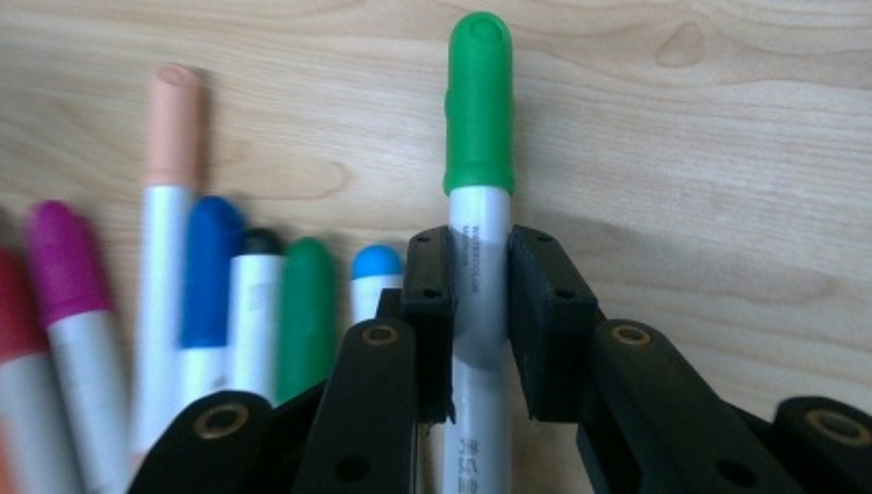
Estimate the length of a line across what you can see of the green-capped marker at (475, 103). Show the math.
Physical size: about 1.6 cm
Edges: (445, 103), (513, 103)
Apparent size = 513 - 445 = 68 px
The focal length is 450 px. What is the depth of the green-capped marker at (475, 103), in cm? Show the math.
Distance from the camera = focal length * physical size / apparent size = 450 * 1.6 / 68 = 10.6 cm
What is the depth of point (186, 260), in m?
0.137
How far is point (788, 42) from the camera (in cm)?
12.0
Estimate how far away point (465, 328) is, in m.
0.093
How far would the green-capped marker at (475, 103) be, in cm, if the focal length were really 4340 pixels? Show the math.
Distance from the camera = focal length * physical size / apparent size = 4340 * 1.6 / 68 = 102.1 cm
